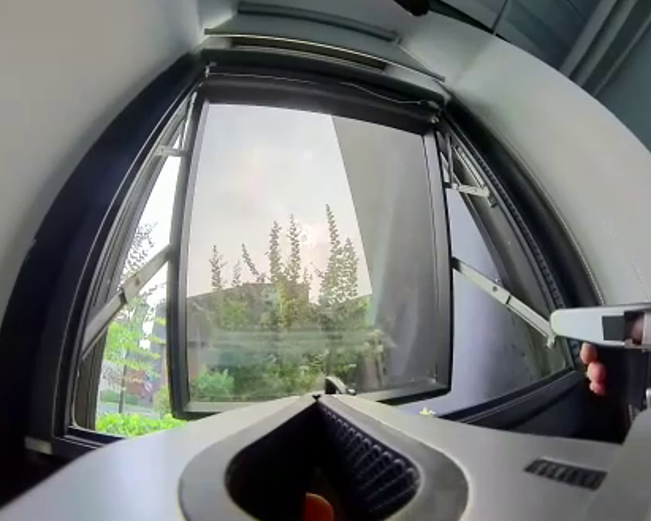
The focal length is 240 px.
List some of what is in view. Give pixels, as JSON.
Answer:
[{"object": "pale housing strip", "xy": [301, 41]}]

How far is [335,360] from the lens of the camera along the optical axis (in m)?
0.543

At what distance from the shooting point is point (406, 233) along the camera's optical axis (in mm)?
640

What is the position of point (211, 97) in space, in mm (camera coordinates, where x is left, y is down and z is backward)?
(294, -430, -532)

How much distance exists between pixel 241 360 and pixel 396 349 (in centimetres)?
38.5

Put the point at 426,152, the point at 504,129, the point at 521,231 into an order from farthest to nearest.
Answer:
the point at 426,152 → the point at 504,129 → the point at 521,231

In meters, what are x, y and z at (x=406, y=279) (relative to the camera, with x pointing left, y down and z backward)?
(-0.215, 0.050, -0.622)

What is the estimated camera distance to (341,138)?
2.055 ft

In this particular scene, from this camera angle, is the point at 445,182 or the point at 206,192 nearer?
the point at 206,192

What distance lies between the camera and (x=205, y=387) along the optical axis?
46.0 cm

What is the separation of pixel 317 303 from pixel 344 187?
0.301 meters

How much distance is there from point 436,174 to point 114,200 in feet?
2.373

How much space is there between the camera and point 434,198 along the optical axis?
654 millimetres

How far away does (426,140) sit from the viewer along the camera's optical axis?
0.679 meters

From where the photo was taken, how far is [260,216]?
21.37 inches

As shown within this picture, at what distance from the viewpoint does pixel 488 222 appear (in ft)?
1.684

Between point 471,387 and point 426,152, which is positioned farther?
point 426,152

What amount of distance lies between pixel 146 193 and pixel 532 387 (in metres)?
0.633
